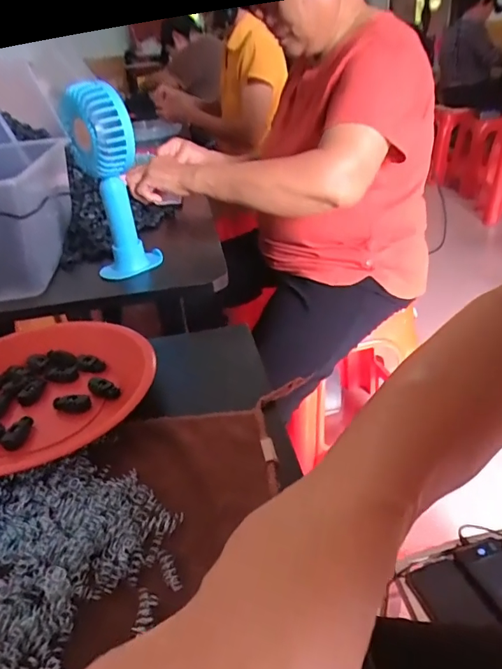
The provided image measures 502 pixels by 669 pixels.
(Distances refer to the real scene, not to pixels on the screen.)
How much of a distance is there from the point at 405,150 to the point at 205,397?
1.977 ft

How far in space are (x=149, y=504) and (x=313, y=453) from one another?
30.76 inches

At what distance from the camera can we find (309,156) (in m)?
0.759

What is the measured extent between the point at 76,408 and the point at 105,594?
0.164 m

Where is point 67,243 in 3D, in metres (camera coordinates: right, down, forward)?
(-0.266, -0.131, 0.700)

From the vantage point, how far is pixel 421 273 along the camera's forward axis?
3.226 feet

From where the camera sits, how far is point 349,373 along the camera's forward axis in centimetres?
151.5

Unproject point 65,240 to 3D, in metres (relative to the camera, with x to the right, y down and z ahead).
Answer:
(-0.271, -0.137, 0.705)

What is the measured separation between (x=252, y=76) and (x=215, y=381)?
132.5 centimetres

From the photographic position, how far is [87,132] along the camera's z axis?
550mm

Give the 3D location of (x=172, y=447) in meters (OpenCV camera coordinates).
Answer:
(-0.054, 0.077, 0.331)

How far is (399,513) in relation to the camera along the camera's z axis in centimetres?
17.7

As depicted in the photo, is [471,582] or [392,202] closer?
[471,582]

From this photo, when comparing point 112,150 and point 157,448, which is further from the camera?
point 112,150

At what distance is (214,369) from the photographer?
0.469 meters

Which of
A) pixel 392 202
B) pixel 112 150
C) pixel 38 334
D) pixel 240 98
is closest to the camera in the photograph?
pixel 38 334

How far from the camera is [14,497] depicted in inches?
11.63

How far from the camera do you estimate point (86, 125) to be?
53.8 centimetres

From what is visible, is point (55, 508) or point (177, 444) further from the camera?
point (177, 444)

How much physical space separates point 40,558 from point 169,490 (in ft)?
0.259

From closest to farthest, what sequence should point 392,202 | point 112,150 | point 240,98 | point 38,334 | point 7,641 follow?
1. point 7,641
2. point 38,334
3. point 112,150
4. point 392,202
5. point 240,98

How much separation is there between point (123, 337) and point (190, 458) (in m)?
0.156

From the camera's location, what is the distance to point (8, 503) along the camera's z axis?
29.2cm
